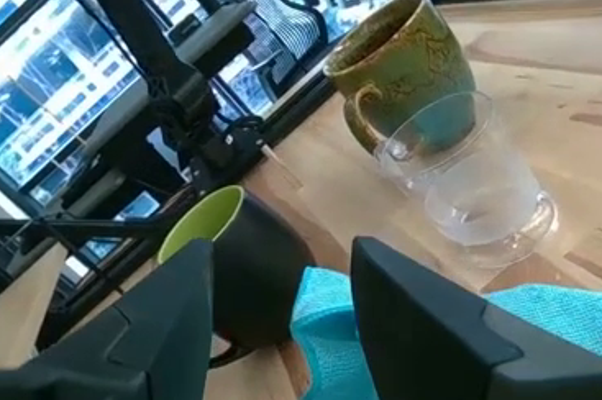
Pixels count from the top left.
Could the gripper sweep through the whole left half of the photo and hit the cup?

no

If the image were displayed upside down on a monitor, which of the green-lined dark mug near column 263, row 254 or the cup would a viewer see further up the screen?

the green-lined dark mug

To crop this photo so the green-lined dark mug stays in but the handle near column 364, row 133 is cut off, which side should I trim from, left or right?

right

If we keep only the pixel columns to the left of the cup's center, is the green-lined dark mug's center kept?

yes

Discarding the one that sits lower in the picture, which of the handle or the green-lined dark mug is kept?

the handle

